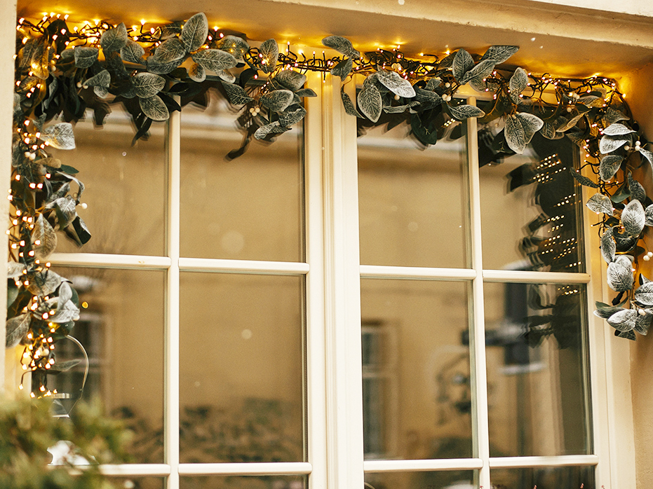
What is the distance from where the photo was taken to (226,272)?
7.09 ft

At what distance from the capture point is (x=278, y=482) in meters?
2.10

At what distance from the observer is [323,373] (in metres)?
2.18

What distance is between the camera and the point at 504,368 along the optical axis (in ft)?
7.59

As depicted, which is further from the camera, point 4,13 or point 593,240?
point 593,240

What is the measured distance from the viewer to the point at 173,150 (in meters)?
2.16

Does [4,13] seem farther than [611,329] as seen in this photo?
No

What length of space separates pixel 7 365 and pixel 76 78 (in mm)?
761

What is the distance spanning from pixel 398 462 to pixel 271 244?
70 cm

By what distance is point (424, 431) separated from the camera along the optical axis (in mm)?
2216

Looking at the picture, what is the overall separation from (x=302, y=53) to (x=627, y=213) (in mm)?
1065

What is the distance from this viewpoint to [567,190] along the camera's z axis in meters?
2.47

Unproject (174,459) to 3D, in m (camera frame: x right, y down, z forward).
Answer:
(-0.39, 0.56, 2.02)

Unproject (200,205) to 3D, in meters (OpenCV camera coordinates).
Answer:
(-0.35, -0.11, 2.18)

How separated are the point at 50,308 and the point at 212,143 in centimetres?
64

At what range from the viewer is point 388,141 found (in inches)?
91.8

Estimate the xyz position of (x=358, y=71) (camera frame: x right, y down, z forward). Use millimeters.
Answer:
(94, -502, 2253)

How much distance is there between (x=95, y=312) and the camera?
2042 mm

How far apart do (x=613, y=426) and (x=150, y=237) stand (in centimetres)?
147

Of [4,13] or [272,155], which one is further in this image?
[272,155]

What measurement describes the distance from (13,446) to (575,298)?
1.74 meters
